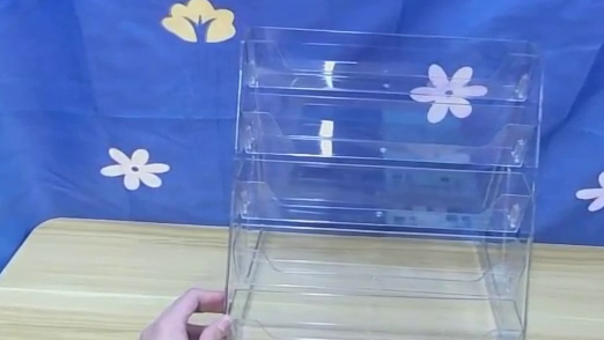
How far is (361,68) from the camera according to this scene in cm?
61.2

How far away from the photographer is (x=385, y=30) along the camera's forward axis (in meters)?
0.577

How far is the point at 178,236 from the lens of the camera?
0.775 meters

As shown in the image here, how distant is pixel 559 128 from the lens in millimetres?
636

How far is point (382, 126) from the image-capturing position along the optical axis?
0.661 metres

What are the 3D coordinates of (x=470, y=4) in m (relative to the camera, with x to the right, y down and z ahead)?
(0.179, -0.195, 0.553)

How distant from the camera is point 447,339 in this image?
64.3 cm

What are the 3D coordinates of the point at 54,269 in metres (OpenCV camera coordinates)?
(-0.295, 0.130, 0.699)

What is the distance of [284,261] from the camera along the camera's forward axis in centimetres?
71.5

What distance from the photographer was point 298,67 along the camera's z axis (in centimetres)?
61.0

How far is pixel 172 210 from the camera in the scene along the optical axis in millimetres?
785
